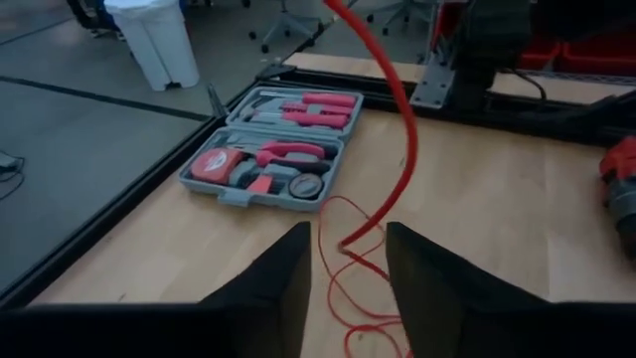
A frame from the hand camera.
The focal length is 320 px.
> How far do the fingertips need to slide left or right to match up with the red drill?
303 mm right.
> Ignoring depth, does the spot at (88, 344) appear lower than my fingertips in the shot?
Yes.
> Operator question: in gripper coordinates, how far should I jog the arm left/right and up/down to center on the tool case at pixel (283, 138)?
65 mm left / 46 mm down.
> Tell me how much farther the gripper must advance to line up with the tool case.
367 mm.
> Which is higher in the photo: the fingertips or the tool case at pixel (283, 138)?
The tool case at pixel (283, 138).
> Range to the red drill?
336 mm.
